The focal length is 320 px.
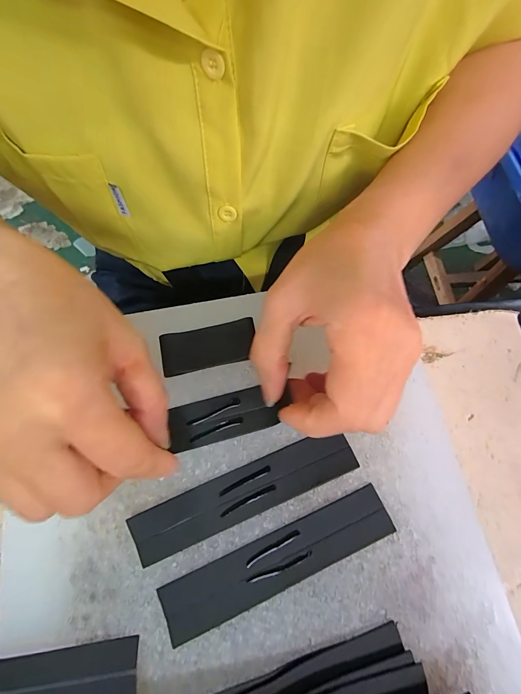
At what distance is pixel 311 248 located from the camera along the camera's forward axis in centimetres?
17.0

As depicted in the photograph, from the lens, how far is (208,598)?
0.530 feet

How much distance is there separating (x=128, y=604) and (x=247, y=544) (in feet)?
0.21

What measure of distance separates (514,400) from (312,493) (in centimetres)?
15.5

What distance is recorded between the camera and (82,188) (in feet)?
0.67

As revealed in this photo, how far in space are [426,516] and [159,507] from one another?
0.15 m

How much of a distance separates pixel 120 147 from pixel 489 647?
329 millimetres

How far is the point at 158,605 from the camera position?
0.16 metres

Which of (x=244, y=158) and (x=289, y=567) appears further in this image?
(x=244, y=158)

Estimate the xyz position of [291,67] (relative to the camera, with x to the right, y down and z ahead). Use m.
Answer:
(0.016, -0.144, 0.162)

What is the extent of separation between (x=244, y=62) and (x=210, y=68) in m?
0.02

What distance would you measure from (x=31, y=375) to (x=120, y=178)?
148mm

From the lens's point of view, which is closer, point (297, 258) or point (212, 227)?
point (297, 258)

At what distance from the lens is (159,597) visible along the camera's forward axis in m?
0.16

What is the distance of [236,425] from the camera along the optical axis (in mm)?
187

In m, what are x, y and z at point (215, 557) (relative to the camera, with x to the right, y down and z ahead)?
(-0.024, 0.112, 0.168)

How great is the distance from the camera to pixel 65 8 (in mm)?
137

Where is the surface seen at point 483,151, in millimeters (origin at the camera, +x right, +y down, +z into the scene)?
(146, -128, 207)

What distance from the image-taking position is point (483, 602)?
0.535ft

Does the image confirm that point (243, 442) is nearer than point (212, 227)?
Yes

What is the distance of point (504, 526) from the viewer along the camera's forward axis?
0.19 m
